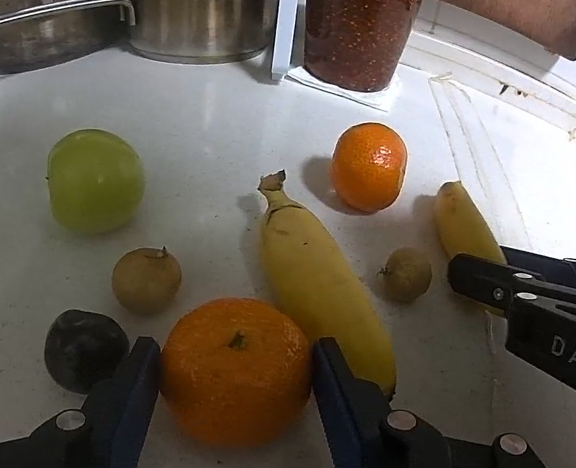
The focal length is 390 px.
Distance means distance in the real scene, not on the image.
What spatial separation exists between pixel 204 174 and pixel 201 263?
0.215ft

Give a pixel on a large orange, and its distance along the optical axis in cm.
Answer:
(234, 375), 9.7 cm

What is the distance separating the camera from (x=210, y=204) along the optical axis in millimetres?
197

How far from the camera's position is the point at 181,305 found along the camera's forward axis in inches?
5.98

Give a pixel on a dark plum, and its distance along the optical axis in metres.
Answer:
[85, 350], 0.109 metres

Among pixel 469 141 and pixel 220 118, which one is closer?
pixel 220 118

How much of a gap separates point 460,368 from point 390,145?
0.367 ft

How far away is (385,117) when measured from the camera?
30.9cm

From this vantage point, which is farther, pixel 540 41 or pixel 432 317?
pixel 540 41

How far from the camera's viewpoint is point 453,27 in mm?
399

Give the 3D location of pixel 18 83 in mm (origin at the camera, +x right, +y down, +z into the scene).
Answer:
(-242, -144, 278)

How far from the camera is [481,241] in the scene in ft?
0.575

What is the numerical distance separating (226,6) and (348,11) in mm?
105

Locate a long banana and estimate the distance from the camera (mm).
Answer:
(320, 286), 140 mm

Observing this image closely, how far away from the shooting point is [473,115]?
0.360 meters

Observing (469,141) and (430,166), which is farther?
(469,141)

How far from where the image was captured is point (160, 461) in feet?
0.351

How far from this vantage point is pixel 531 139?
360mm

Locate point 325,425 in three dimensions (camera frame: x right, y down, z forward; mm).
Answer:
(11, 51, 96)

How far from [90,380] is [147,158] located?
144 millimetres

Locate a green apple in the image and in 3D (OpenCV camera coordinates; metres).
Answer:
[95, 182], at (-0.078, -0.022, 0.145)
